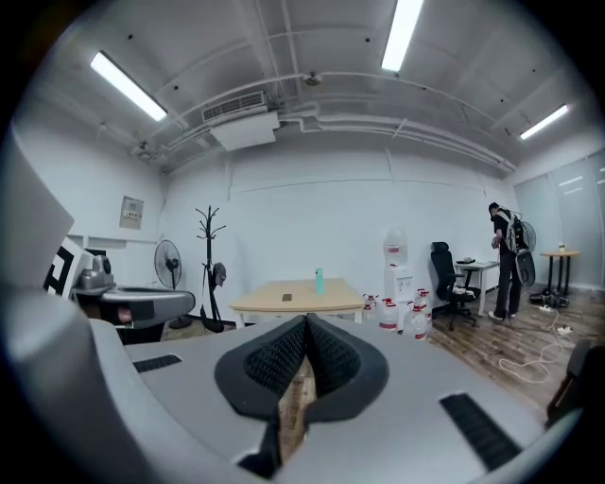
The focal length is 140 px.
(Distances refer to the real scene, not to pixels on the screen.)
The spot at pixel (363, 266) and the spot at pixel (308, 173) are 1.81 metres apart.
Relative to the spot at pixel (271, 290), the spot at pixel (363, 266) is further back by 0.58 metres.
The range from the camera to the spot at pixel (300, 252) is 2.27 metres.
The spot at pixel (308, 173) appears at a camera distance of 2.38 metres.
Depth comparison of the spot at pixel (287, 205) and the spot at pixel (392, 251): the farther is the spot at pixel (287, 205).
